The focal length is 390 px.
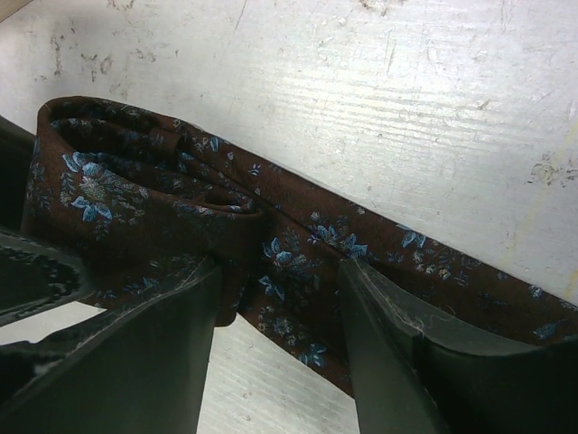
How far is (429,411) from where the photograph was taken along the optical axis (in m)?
0.062

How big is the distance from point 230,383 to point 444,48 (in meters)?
0.169

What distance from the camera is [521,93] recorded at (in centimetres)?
12.5

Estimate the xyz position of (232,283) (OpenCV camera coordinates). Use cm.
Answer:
(-2.2, 2.6, 15.3)

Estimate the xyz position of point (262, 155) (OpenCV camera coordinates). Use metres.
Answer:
(-0.011, -0.026, 0.167)

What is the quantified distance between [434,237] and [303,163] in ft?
0.190

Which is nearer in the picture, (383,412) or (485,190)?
(383,412)

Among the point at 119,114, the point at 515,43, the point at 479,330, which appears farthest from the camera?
the point at 119,114

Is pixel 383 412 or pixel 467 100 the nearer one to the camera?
pixel 383 412

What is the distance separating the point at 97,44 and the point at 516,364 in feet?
0.749

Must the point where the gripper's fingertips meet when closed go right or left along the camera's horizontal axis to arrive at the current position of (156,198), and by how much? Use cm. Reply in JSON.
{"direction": "left", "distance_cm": 4.2}

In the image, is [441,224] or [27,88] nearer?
[441,224]

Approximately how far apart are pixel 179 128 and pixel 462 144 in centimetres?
11.7

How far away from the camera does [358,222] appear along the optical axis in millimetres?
149

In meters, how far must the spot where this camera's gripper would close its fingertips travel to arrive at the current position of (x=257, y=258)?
0.016

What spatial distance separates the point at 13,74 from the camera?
236mm

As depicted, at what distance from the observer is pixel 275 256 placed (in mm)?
163

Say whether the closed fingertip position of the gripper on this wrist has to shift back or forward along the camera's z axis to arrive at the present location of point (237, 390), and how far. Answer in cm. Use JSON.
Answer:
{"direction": "forward", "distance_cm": 3.7}

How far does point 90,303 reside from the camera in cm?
14.4

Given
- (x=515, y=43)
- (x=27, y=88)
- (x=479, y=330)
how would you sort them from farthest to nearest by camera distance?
(x=27, y=88), (x=515, y=43), (x=479, y=330)

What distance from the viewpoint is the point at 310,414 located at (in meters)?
0.171

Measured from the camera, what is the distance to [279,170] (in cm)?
16.1

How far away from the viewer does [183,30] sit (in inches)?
7.00

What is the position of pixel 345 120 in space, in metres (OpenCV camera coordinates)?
(0.022, -0.037, 0.150)

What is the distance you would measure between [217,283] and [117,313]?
0.057 metres

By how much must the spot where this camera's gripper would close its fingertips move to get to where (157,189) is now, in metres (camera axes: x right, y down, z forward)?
(-0.052, -0.030, 0.016)
